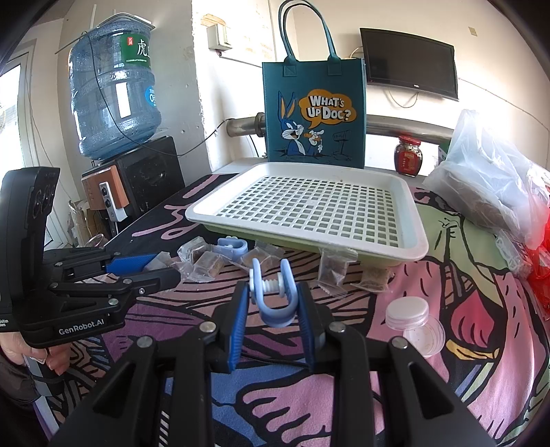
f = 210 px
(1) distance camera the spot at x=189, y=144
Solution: 0.566 m.
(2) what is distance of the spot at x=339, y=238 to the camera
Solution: 0.201 m.
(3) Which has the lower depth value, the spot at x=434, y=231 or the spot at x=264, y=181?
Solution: The spot at x=434, y=231.
